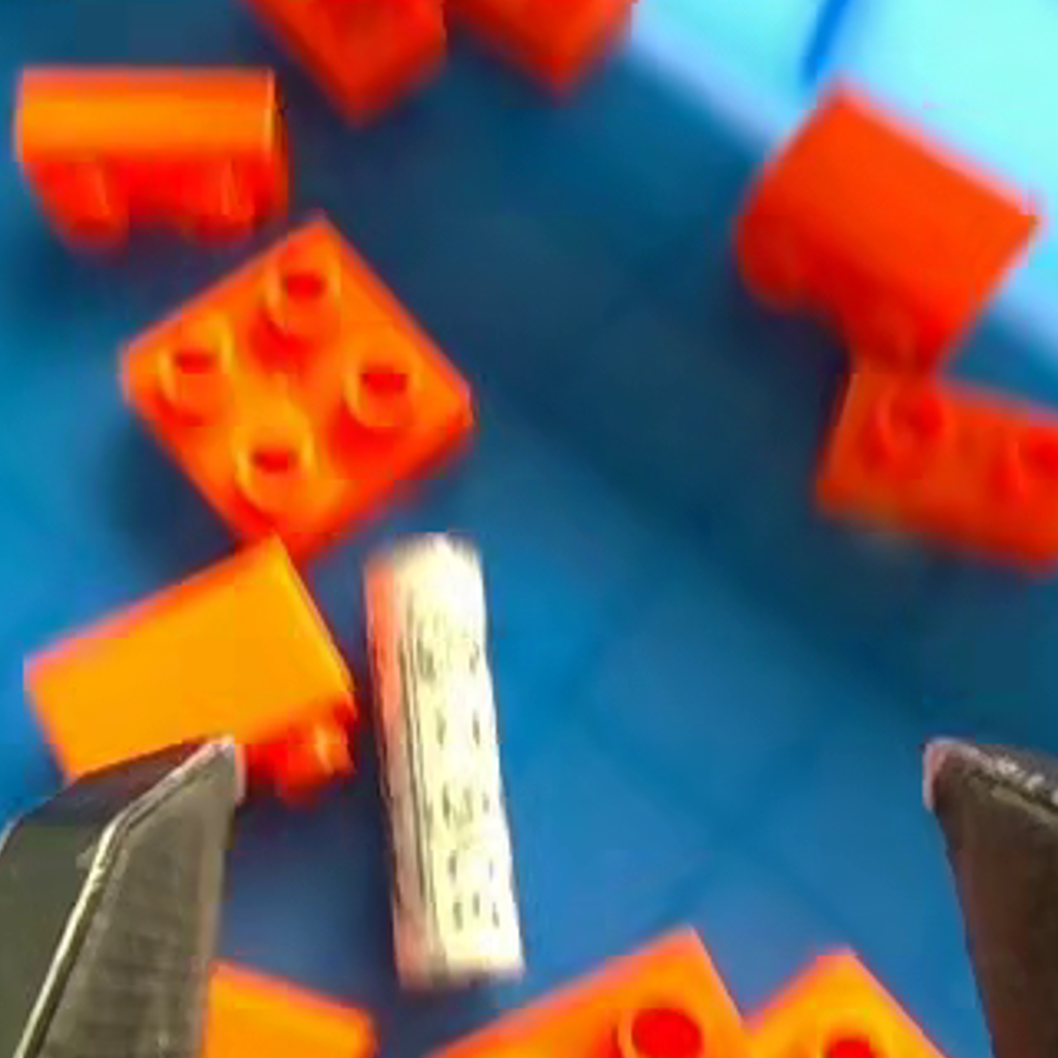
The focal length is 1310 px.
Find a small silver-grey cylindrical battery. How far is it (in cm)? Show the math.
Pixel: (438, 722)
Edge pixels: (415, 541), (462, 982)
Apparent span = sqrt((462 - 415)**2 + (982 - 541)**2) = 443 px
True span ~ 5.0 cm
Depth = focal length * true span / apparent span = 1310 * 5.0 / 443 = 14.8 cm
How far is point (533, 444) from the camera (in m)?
0.166
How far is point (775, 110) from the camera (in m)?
0.172
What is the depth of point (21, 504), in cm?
16.5
